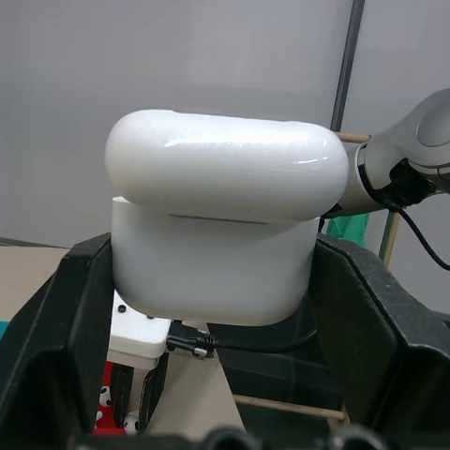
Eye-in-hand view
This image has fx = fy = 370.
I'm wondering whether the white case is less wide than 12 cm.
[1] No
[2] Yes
2
